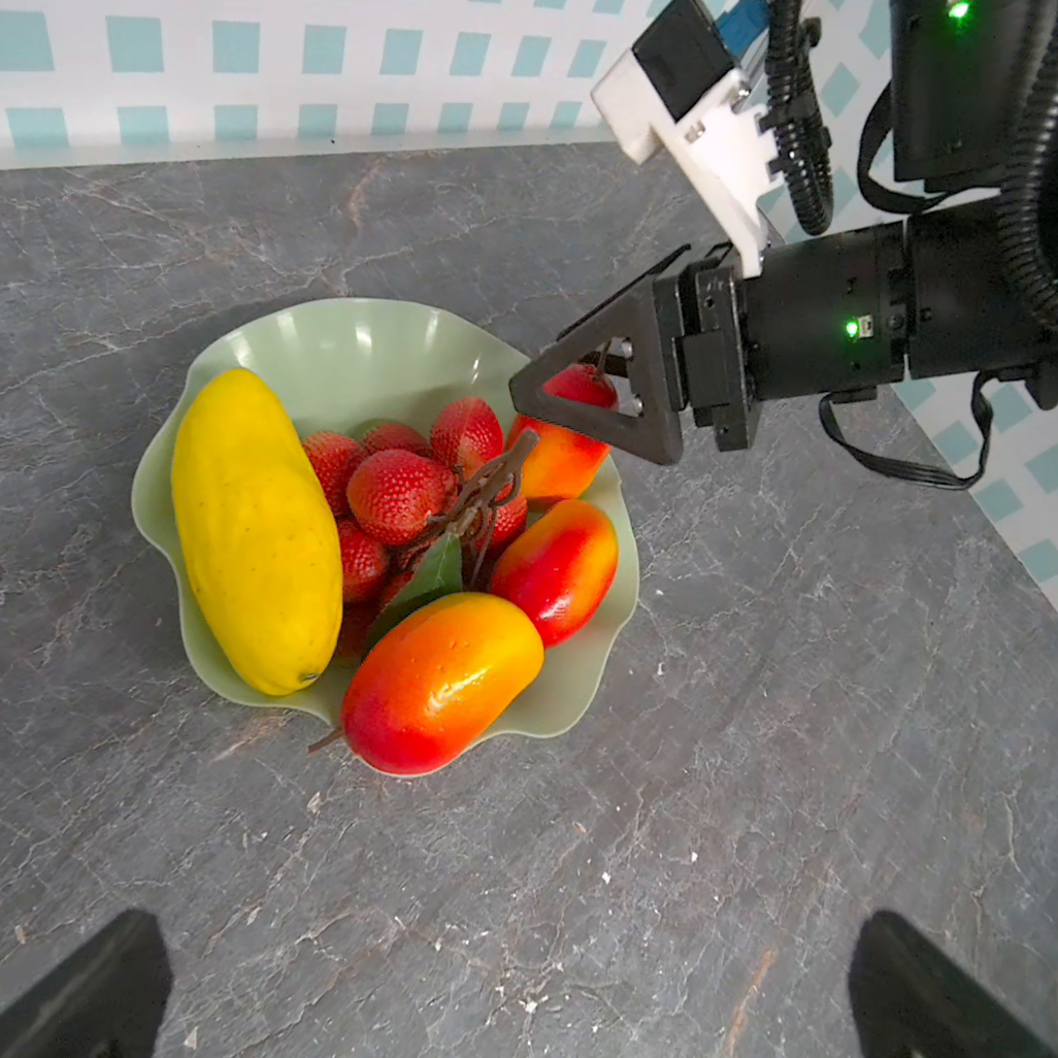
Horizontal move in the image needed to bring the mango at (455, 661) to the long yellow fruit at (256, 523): left.
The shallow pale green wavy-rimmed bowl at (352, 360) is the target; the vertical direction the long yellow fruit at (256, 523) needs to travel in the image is up.
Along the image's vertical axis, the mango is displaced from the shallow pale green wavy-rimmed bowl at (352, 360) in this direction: down.
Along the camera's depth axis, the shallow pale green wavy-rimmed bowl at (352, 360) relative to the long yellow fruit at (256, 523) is farther.
